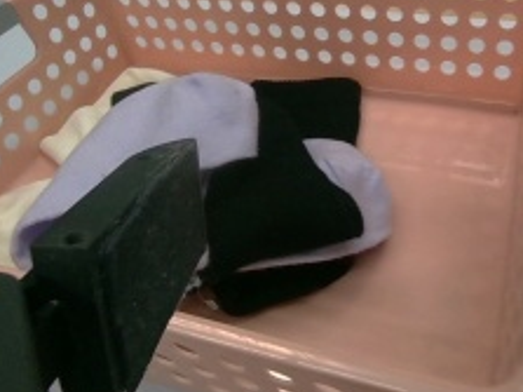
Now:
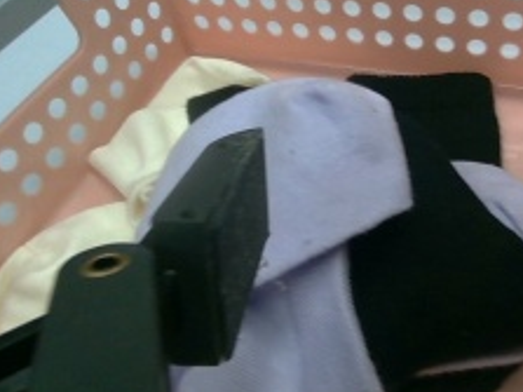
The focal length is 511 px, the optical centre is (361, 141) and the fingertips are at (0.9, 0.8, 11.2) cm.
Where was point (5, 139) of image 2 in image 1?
out of view
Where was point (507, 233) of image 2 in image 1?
[318, 172]
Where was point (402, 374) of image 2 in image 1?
[231, 268]
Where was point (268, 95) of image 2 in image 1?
[166, 84]
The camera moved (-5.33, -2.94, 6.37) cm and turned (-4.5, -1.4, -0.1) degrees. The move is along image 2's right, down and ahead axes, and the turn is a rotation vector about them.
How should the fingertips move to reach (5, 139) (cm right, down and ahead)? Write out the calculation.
In image 1: out of view, so can't triangulate
Depth ≈ 19.9 cm
Right of the camera = (x − centre x) × depth / focal length = (5 − 361) × 19.9 / 511 = -13.9 cm
Down from the camera = (y − centre y) × depth / focal length = (139 − 141) × 19.9 / 511 = -0.1 cm
Offset = (right, down, depth) − fingertips = (-13.9, -0.1, 19.9) − (0.9, 0.8, 11.2) = (-14.8, -0.9, 8.7) cm
Is that point where the fingertips would close? no
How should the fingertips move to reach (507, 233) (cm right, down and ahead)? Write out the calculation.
In image 1: (318, 172)
Lens distortion: small
Without the rotation = (318, 172) rotated by (4.5, 1.4, 0.1) degrees = (331, 132)
Parallax in x = 331 − 507 = -176 px
Pixels from centre = 331 − 361 = -30 px
Depth = (focal length × move right − pixels from centre × move ahead) / parallax = (511 × (-5.33) − (-30) × 6.37) / (-176) = (-2723.63 − (-191.1)) / (-176) = -2532.53 / (-176) = 14.4 cm
Right of the camera = (x − centre x) × depth / focal length = (507 − 361) × 14.4 / 511 = 4.1 cm
Down from the camera = (y − centre y) × depth / focal length = (233 − 141) × 14.4 / 511 = 2.6 cm
Offset = (right, down, depth) − fingertips = (4.1, 2.6, 14.4) − (0.9, 0.8, 11.2) = (3.2, 1.8, 3.2) cm
Is that point where the fingertips would close? no
